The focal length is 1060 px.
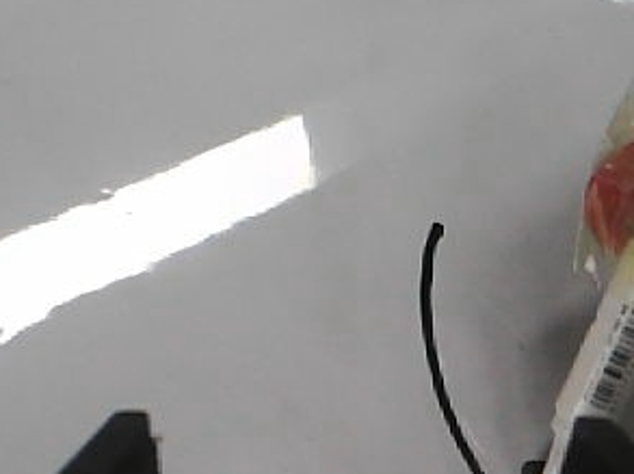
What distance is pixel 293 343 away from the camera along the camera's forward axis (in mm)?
257

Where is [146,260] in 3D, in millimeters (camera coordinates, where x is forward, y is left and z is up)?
(256, 41, -6)

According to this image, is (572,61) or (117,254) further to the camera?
(572,61)

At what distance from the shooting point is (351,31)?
30.5cm

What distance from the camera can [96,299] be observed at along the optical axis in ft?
0.818

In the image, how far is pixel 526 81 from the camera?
1.032 ft

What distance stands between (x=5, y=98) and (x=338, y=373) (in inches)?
4.17

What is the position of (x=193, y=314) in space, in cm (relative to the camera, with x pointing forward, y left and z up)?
(25.4, 2.9, -1.8)

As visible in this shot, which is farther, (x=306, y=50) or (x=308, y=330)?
(x=306, y=50)

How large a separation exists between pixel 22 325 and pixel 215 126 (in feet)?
0.234

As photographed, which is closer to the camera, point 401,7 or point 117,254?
point 117,254

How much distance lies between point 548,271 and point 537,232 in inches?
0.46

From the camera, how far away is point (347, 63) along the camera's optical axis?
0.299 meters

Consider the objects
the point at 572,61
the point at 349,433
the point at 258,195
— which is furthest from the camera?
the point at 572,61

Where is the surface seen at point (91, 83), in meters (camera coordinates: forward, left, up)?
(0.274, 0.057, 0.039)

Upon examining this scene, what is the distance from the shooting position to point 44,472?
0.755 ft

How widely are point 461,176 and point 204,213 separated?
74 mm

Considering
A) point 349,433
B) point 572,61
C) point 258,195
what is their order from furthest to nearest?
point 572,61, point 258,195, point 349,433

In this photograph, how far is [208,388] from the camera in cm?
24.7

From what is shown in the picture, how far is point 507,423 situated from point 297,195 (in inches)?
3.05

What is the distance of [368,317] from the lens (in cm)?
26.5

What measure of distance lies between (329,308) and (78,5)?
0.105m

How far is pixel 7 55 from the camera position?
27.1 centimetres
